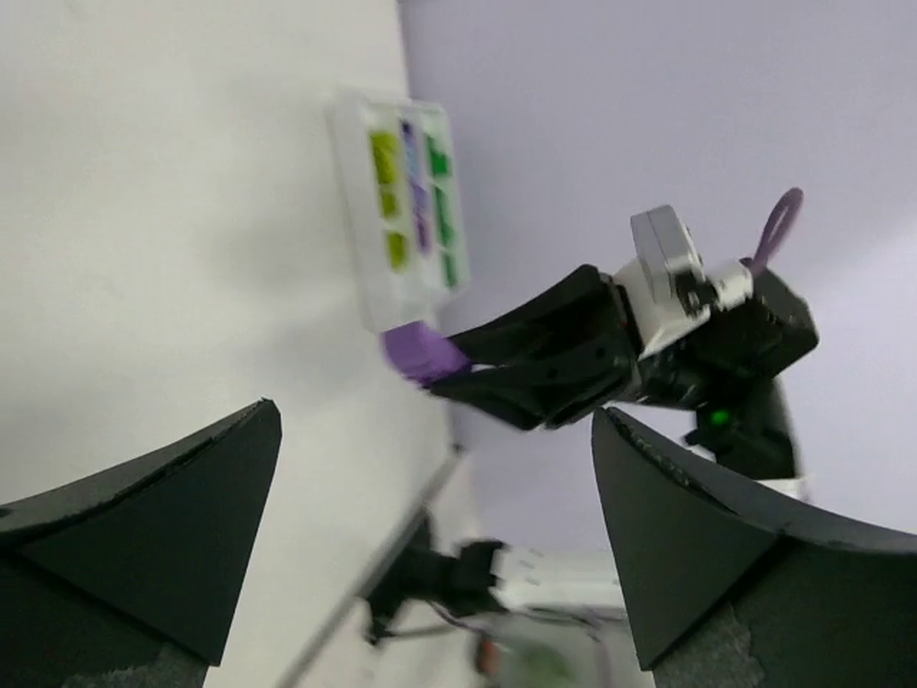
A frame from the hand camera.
To bring the tool in line with the purple lego seen at 421,354, nudge it left.
Only counting the approach direction, the purple lego seen at 421,354 is forward of the fingertip plane by 0.14 m.
